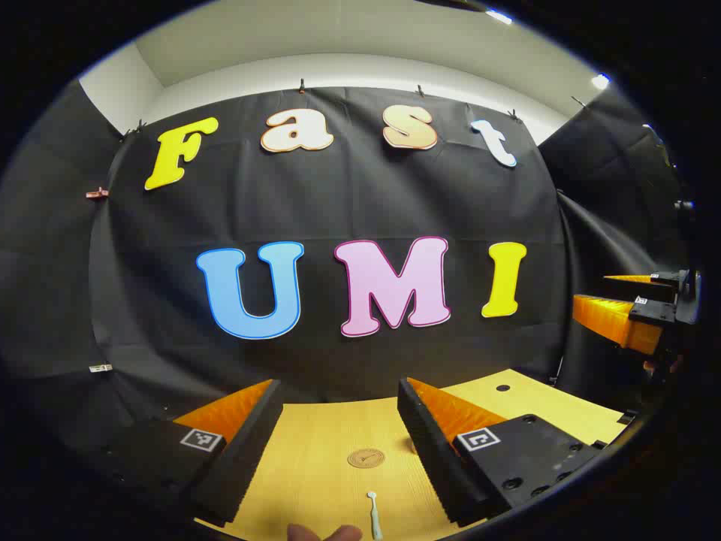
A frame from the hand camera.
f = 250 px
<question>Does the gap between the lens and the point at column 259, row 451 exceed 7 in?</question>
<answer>no</answer>
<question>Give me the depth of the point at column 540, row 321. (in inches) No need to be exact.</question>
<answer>31</answer>
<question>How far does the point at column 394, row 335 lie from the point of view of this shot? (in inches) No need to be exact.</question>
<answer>29</answer>
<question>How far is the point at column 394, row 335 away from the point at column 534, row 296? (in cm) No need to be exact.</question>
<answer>61</answer>
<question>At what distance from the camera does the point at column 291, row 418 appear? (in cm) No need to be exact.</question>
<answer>63</answer>
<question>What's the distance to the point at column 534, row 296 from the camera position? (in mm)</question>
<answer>783</answer>
